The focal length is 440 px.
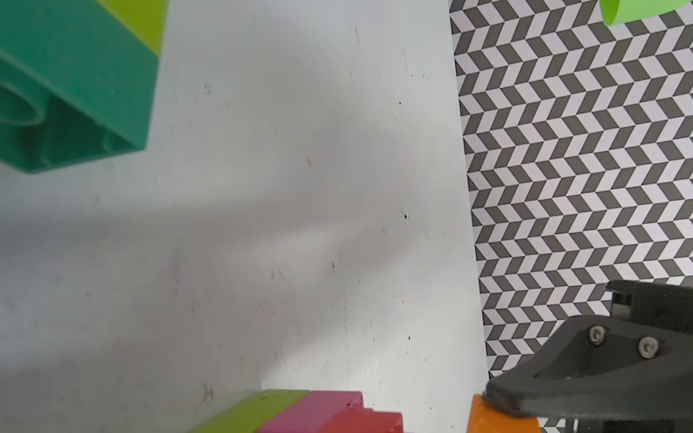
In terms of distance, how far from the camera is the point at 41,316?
0.101 m

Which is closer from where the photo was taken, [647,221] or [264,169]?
[264,169]

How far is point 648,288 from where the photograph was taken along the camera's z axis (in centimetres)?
15.4

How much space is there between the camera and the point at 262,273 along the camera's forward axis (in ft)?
0.558

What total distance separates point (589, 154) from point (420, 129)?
1.035ft

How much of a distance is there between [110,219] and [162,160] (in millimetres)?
25

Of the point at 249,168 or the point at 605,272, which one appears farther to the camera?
the point at 605,272

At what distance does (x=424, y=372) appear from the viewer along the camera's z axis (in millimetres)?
335

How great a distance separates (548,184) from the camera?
600 mm

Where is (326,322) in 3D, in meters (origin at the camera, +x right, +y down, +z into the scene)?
(-0.008, 0.048, 0.207)

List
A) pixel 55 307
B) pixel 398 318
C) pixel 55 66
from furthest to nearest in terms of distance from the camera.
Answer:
pixel 398 318
pixel 55 307
pixel 55 66

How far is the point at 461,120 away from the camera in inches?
25.37

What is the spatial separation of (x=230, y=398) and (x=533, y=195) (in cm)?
56.6

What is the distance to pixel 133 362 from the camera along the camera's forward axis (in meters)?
0.117

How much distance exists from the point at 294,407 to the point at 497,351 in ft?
1.973

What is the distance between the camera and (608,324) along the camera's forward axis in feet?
0.451

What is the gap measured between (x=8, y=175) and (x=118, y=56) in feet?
0.112

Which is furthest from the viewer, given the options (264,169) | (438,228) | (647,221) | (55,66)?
(647,221)

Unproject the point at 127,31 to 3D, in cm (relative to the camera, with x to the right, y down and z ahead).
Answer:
(-3.8, -3.0, 9.5)

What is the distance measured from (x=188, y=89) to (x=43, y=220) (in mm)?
60

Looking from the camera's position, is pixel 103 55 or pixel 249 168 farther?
pixel 249 168

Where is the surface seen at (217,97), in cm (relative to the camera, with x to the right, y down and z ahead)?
(-4.0, -3.5, 16.3)

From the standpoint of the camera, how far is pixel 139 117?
0.093 metres
